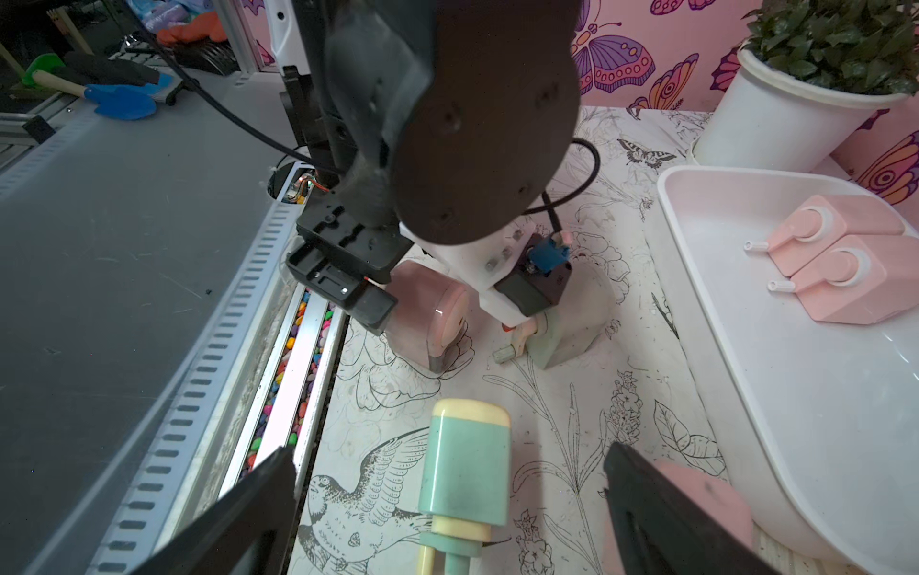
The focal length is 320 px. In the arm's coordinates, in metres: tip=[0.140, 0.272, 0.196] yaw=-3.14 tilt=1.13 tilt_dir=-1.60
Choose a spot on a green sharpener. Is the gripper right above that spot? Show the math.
Green sharpener: at (467, 468)
Going straight down, the gripper lands at: (442, 508)
Error right in the picture: about 0.015 m
Error up in the picture: about 0.019 m
Picture right, in the arm's axes = (cos(yaw), sin(yaw)) = (cos(-3.14), sin(-3.14)) = (-1.000, -0.002)
Picture up, in the arm's axes = (-sin(yaw), cos(yaw)) = (0.002, -1.000)
Move = error right * picture right + error up * picture up = 0.015 * (-1.000, -0.002) + 0.019 * (0.002, -1.000) = (-0.015, -0.019) m
New position = tip + move = (0.140, 0.272) + (-0.015, -0.019) = (0.125, 0.253) m
Length of the move = sqrt((-0.015)^2 + (-0.019)^2) = 0.024 m
Lined up (within 0.02 m)? 0.024 >= 0.02, so no
